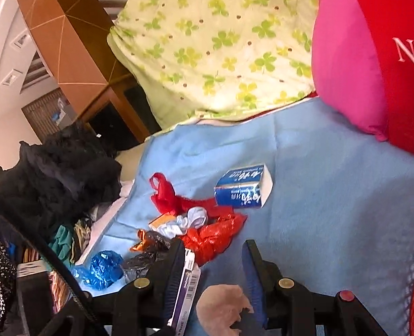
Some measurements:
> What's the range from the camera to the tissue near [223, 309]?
approx. 162 millimetres
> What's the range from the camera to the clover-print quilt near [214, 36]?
approx. 831 millimetres
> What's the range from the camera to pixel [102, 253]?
approx. 330 millimetres
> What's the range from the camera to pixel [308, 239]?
approx. 221 millimetres
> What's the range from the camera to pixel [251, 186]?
approx. 315 millimetres
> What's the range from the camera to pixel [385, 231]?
approx. 165 millimetres
